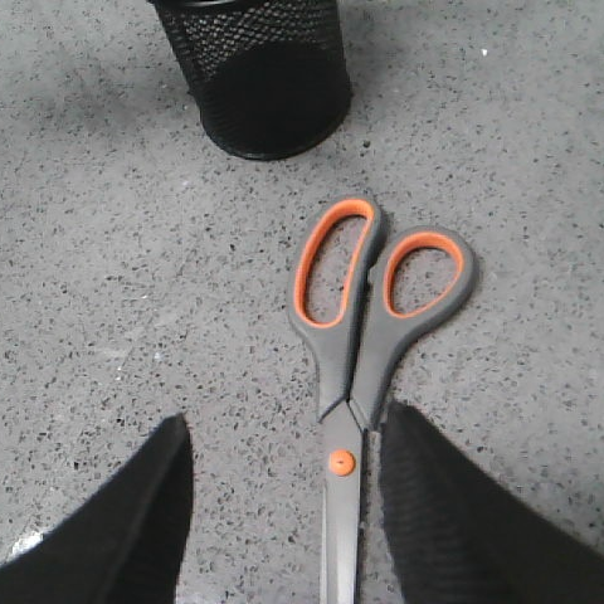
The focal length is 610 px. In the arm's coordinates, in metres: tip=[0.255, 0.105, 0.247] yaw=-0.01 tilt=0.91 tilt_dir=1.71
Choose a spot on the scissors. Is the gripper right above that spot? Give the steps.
Scissors: pixel (351, 379)
Where the gripper would land: (362, 551)
Offset right in the image ~ 0.002 m
Offset up in the image ~ 0.064 m
Image right, in the arm's axes = (cos(yaw), sin(yaw)) = (cos(-0.01), sin(-0.01)) = (1.000, -0.010)
Image up, in the arm's axes = (-sin(yaw), cos(yaw)) = (0.010, 1.000)
Move = offset right * image right + offset up * image up = 0.002 * (1.000, -0.010) + 0.064 * (0.010, 1.000) = (0.003, 0.064) m
Target = tip + move = (0.255, 0.105) + (0.003, 0.064) = (0.258, 0.169) m
Distance to move = sqrt(0.003**2 + 0.064**2) = 0.064 m
Lined up (within 0.02 m)? 0.064 >= 0.02, so no
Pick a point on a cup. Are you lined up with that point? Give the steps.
Cup: pixel (262, 69)
Where the gripper would land: (362, 551)
Offset right in the image ~ -0.021 m
Offset up in the image ~ 0.193 m
Image right, in the arm's axes = (cos(yaw), sin(yaw)) = (cos(-0.01), sin(-0.01)) = (1.000, -0.010)
Image up, in the arm's axes = (-sin(yaw), cos(yaw)) = (0.010, 1.000)
Move = offset right * image right + offset up * image up = -0.021 * (1.000, -0.010) + 0.193 * (0.010, 1.000) = (-0.019, 0.193) m
Target = tip + move = (0.255, 0.105) + (-0.019, 0.193) = (0.236, 0.298) m
Distance to move = sqrt((-0.019)**2 + 0.193**2) = 0.194 m
Lined up (within 0.02 m)? 0.194 >= 0.02, so no
